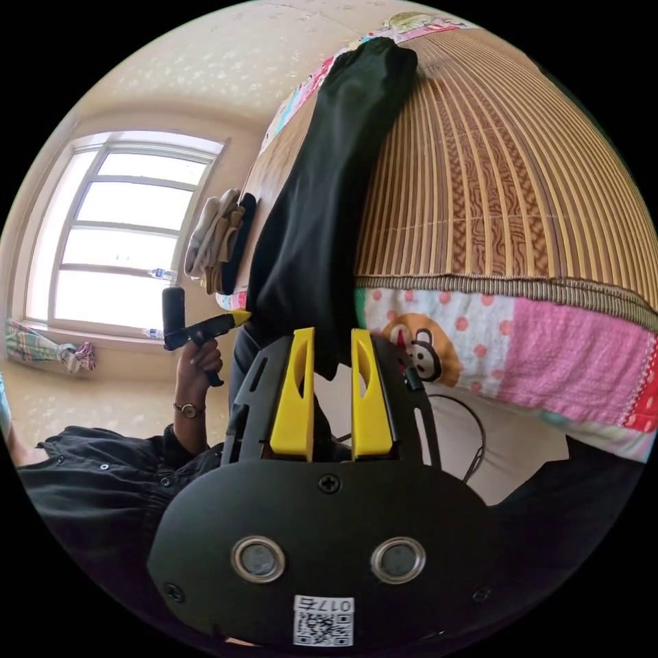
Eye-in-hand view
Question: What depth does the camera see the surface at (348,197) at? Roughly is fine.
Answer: About 7 inches.

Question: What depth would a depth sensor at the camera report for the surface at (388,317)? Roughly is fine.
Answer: It's about 7 inches away.

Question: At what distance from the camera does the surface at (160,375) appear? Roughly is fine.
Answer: Approximately 53 inches.

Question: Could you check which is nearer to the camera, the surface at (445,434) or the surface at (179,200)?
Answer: That would be the surface at (445,434).

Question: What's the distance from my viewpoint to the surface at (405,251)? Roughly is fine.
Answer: Roughly 6 inches from the viewpoint.

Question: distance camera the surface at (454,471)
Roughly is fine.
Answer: I'd estimate 23 inches.

